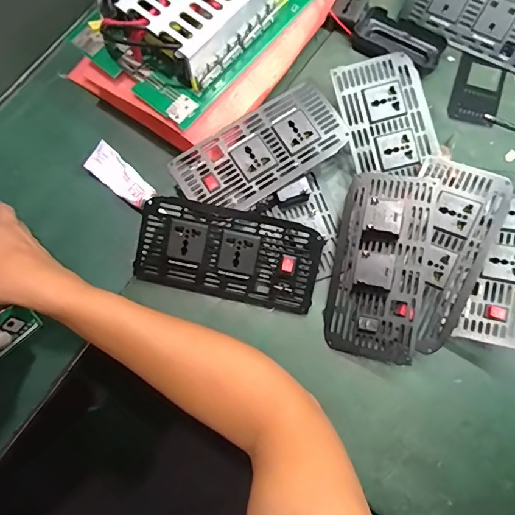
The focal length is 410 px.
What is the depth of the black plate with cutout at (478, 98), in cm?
50.0
